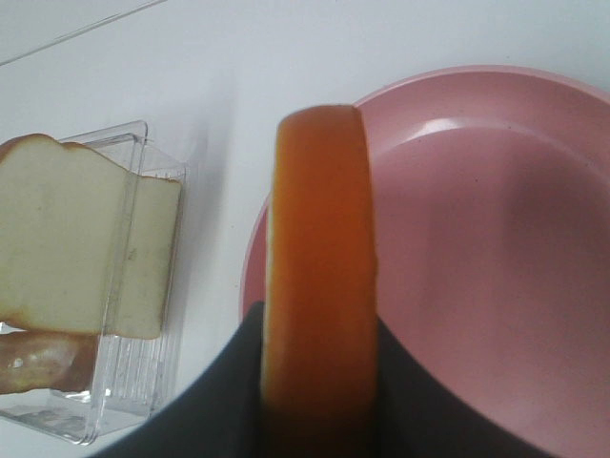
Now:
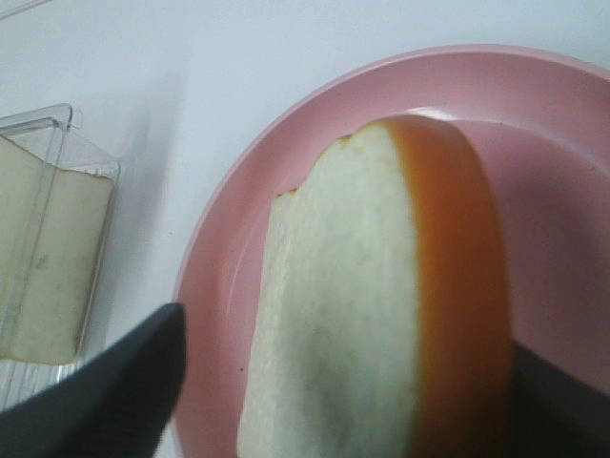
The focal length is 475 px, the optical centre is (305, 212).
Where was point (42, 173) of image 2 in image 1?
[128, 181]
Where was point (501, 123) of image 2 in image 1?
[509, 129]
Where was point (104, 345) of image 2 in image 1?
[184, 322]
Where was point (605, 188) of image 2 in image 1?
[595, 184]
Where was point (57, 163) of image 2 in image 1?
[139, 172]
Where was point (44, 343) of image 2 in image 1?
[137, 319]
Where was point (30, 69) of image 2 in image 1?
[100, 84]
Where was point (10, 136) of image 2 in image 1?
[97, 149]
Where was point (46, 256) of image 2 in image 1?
[135, 249]
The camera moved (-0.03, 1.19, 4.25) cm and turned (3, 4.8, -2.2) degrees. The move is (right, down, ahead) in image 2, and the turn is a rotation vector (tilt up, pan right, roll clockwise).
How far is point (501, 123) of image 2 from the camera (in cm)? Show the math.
Same point in image 1: (509, 129)
Lens distortion: small
With the camera's turn undone = (509, 129) rotated by (-3, -4.8, 2.2) degrees = (465, 163)
Shift in y = 163 - 123 = 40 px
Pixels from centre = 163 - 212 = -49 px
Depth = (focal length * move down - pixels from centre * move ahead) / shift = (475 * 1.19 - (-49) * 4.25) / 40 = (565.25 - (-208.25)) / 40 = 773.5 / 40 = 19.3 cm
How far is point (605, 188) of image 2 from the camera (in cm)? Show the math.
Same point in image 1: (595, 184)
Lens distortion: small
With the camera's turn undone = (595, 184) rotated by (-3, -4.8, 2.2) degrees = (543, 220)
Shift in x = 543 - 605 = -62 px
Pixels from centre = 543 - 305 = 238 px
Depth = (focal length * move right - pixels from centre * move ahead) / shift = (475 * (-0.03) - 238 * 4.25) / (-62) = (-14.25 - 1011.5) / (-62) = -1025.75 / (-62) = 16.5 cm
